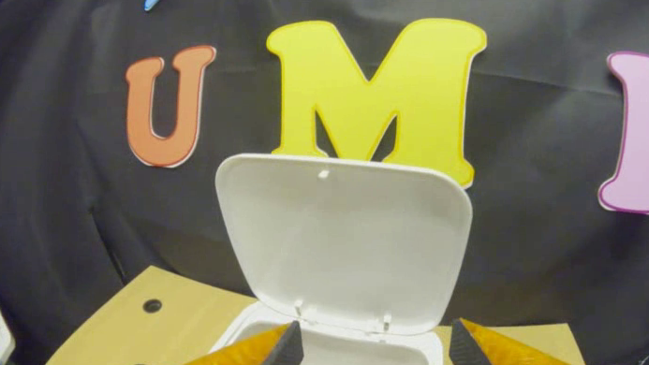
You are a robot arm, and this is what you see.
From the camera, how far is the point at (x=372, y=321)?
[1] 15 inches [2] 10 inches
[2]
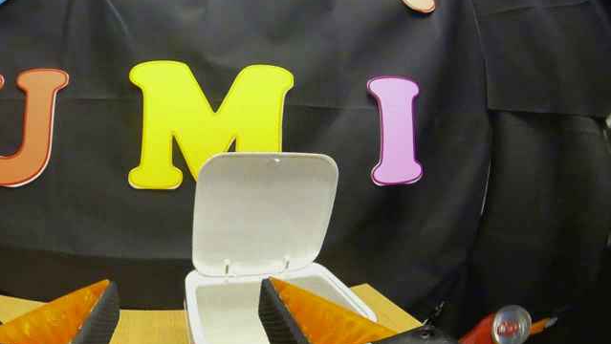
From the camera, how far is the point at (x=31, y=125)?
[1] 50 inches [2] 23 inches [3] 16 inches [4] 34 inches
[3]
